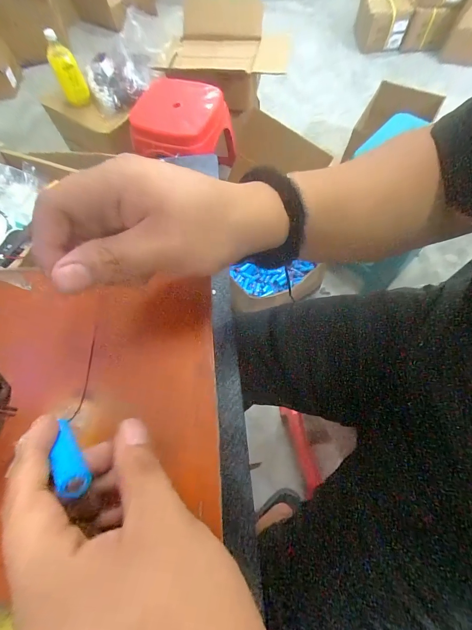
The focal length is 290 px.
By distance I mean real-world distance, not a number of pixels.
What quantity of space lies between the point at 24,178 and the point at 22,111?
1.547 m

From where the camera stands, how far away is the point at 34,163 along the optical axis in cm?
39.0

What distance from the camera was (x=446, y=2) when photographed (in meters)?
1.464

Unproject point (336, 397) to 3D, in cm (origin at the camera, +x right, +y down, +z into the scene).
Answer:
(16.8, 13.7, 48.6)

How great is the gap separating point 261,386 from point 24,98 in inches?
70.46

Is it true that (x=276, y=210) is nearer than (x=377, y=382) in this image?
Yes

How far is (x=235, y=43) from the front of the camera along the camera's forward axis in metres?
1.086

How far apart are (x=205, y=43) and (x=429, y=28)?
127.1cm

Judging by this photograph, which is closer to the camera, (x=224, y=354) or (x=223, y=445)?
(x=223, y=445)

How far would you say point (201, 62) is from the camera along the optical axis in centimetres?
111.4

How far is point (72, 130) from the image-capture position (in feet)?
3.472

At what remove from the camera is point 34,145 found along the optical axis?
1.572m

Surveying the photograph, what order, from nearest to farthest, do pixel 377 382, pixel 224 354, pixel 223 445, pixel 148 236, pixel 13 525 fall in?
pixel 13 525
pixel 148 236
pixel 223 445
pixel 224 354
pixel 377 382

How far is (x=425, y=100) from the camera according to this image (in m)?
1.144

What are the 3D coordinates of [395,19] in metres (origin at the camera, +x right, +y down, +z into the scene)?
(0.842, -1.562, 1.543)

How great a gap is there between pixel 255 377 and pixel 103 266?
39.4 cm

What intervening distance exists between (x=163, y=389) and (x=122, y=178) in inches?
5.31

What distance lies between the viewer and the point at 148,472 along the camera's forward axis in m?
0.142

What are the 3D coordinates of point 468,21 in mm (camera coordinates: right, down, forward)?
(1172, -1481, 1471)

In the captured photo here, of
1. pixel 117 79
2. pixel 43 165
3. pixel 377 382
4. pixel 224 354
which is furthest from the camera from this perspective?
pixel 117 79

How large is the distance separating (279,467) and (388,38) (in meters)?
2.234

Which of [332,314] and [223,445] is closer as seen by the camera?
[223,445]

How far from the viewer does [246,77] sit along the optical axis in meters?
1.028
